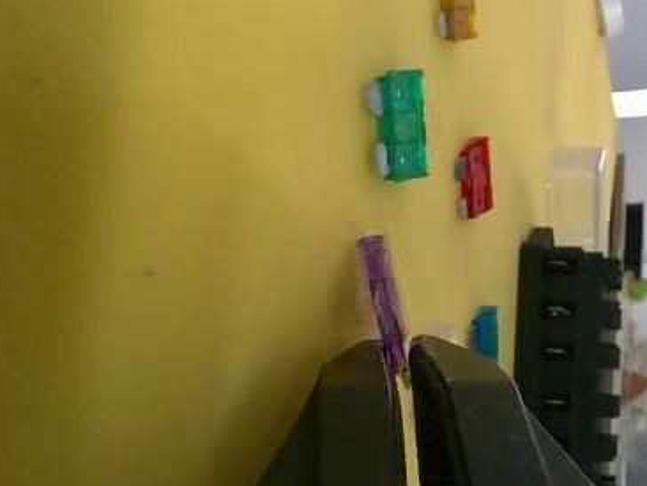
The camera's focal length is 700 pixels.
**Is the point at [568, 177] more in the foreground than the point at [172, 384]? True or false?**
False.

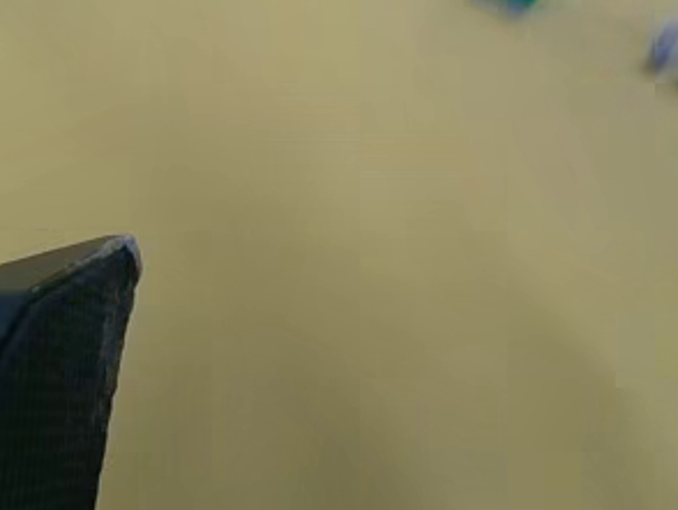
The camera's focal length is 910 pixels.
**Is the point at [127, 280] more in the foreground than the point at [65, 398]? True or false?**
False.

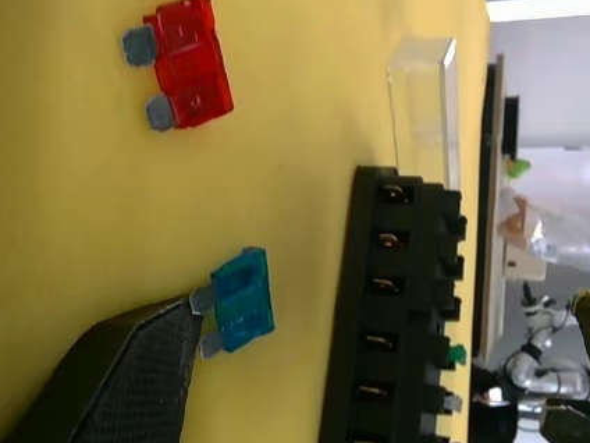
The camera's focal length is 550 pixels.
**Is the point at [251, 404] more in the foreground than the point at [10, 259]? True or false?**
False.

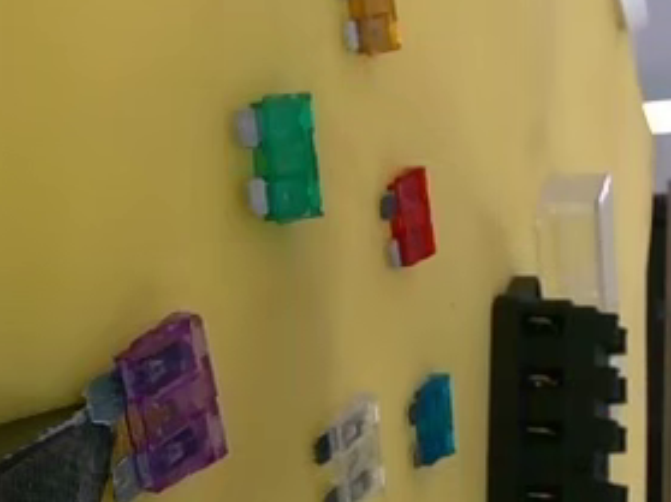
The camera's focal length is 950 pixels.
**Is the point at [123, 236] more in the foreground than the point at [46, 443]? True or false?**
False.

